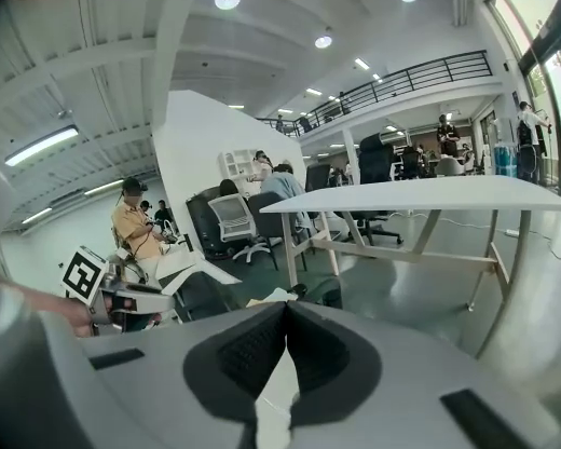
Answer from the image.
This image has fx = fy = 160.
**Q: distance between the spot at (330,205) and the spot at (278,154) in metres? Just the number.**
4.26

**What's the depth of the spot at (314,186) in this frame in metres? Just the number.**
1.81

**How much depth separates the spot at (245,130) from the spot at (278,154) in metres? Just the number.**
0.66

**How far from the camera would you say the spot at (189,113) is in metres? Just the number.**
2.84

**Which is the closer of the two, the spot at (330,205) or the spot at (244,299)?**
spot at (330,205)

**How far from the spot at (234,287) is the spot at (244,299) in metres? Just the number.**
0.25

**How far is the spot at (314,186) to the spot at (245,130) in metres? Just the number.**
3.00

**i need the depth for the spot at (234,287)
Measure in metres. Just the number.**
1.53

